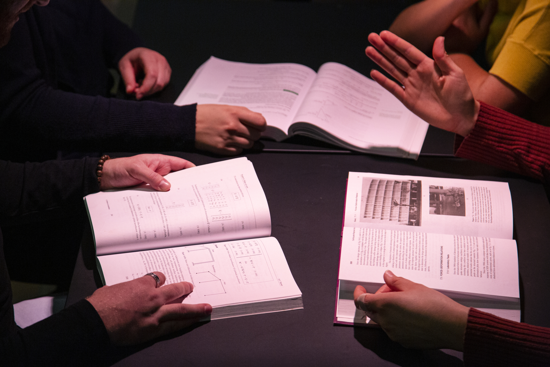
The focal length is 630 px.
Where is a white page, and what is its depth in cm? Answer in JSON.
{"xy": [213, 270], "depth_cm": 72.7}
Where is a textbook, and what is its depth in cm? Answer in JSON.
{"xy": [311, 105], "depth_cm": 93.3}
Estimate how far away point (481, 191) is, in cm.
81.1
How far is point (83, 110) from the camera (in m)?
0.918
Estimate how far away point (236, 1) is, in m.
1.319
